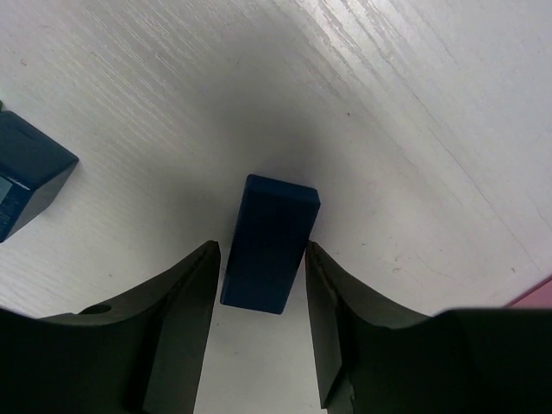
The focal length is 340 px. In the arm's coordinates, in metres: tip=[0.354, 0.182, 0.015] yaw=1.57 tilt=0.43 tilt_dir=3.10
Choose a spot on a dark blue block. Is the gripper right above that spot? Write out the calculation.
Dark blue block: pixel (279, 210)
Where the gripper would land: (261, 249)
Gap right in the image ~ 0.007 m
Gap up in the image ~ 0.022 m
Image right, in the arm's axes = (cos(yaw), sin(yaw)) = (cos(1.57), sin(1.57)) = (0.001, 1.000)
Image up, in the arm's axes = (-sin(yaw), cos(yaw)) = (-1.000, 0.001)
Move = gap right * image right + gap up * image up = 0.007 * (0.001, 1.000) + 0.022 * (-1.000, 0.001) = (-0.022, 0.007) m
Target = tip + move = (0.354, 0.182) + (-0.022, 0.007) = (0.332, 0.189) m
Length of the move = sqrt((-0.022)**2 + 0.007**2) = 0.023 m
Lined up (within 0.02 m)? 0.023 >= 0.02, so no
